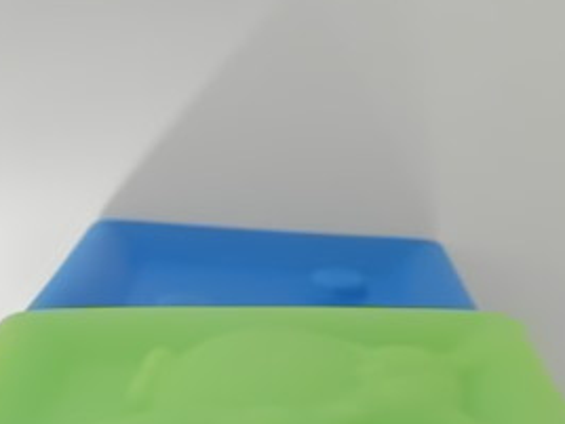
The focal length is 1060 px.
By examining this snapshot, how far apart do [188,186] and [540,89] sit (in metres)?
0.053

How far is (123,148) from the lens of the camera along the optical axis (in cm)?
15.9

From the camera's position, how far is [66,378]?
0.294 feet

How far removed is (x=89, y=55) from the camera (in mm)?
156

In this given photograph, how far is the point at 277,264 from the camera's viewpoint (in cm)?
15.1

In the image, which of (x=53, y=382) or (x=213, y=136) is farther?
(x=213, y=136)

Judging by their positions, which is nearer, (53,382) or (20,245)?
(53,382)

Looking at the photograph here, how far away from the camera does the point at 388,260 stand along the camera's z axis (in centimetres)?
15.4

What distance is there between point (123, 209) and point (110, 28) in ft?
0.086

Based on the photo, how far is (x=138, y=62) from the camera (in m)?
0.157

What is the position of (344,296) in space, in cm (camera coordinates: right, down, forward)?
(0.8, 1.1, 13.9)

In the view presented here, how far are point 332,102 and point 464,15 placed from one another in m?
0.022

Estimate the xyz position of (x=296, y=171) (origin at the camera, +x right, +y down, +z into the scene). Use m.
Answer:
(0.002, -0.006, 0.160)

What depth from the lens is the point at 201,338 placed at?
0.098m

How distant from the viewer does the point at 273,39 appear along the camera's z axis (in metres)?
0.156

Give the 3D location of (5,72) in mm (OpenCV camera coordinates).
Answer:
(-40, -20, 157)

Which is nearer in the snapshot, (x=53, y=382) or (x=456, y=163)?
(x=53, y=382)

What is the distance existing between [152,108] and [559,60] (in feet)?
0.194

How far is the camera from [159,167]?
160 millimetres

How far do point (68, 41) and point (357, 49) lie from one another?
0.136ft

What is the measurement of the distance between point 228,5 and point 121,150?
2.6 cm
